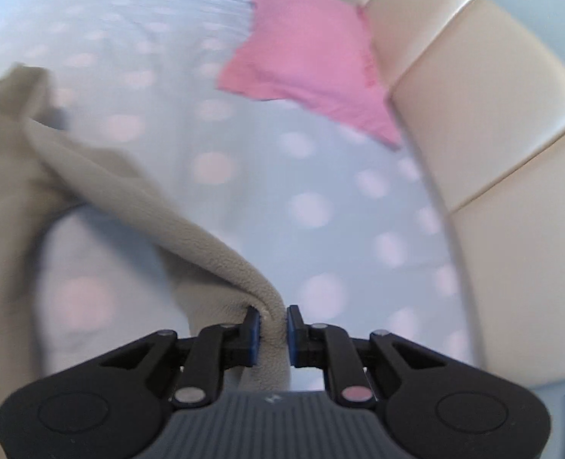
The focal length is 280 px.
How far back from the lens is the surface at (324, 114), in cm? Roughly is fine. Say it as you would aloud.
Sixty-six centimetres

Estimate how far from the lens the surface at (418, 79) is. (in cm) Roughly is fine. Say it as you would aloud.
Seventy-five centimetres

Of the surface at (455, 376) and the surface at (443, 82), which lies nearer to the camera?
The surface at (455, 376)

checking depth order, the surface at (453, 245) or the surface at (486, 161) nearer the camera?
The surface at (486, 161)

Depth of the surface at (476, 78) from the viewer, in cm? Roughly is fine. Say it as you would aloud.
Fifty-six centimetres

how far is the surface at (486, 161) from the surface at (476, 78) in real life
(in cm) Roughly is fine. Say it as you would aloud.
Twenty-four centimetres

